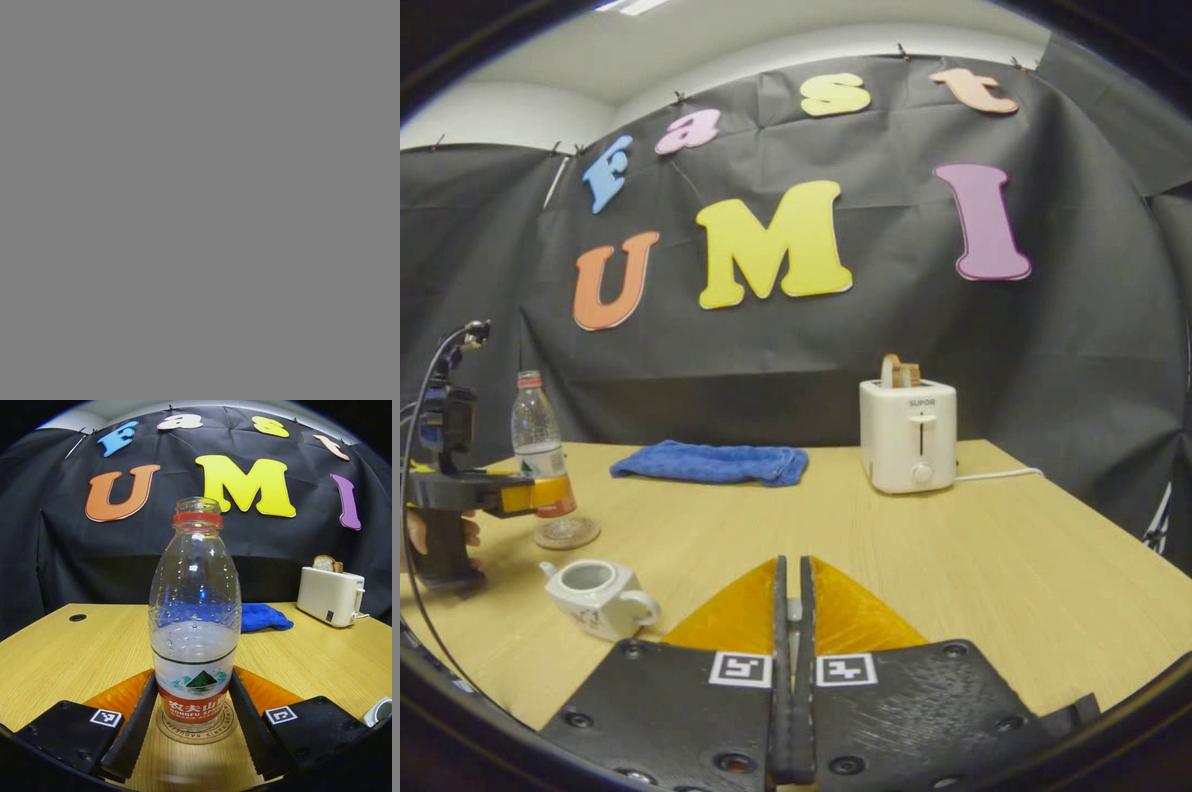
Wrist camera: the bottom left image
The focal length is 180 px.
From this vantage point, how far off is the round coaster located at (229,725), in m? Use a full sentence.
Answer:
The round coaster located at (229,725) has a depth from the camera of 0.117m.
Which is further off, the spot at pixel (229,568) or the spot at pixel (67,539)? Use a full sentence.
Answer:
Between the spot at pixel (229,568) and the spot at pixel (67,539), the object deeper in the scene is the spot at pixel (67,539).
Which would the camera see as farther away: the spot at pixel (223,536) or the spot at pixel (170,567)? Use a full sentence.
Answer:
Of the spot at pixel (223,536) and the spot at pixel (170,567), the camera is farther from the spot at pixel (223,536).
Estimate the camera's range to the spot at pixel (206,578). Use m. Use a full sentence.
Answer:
From the lens, the spot at pixel (206,578) is about 0.087m away.
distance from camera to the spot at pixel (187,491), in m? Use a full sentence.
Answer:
The range from the camera to the spot at pixel (187,491) is 0.472m.
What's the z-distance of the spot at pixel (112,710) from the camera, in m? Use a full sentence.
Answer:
Seen from the camera, the spot at pixel (112,710) lies at a depth of 0.070m.
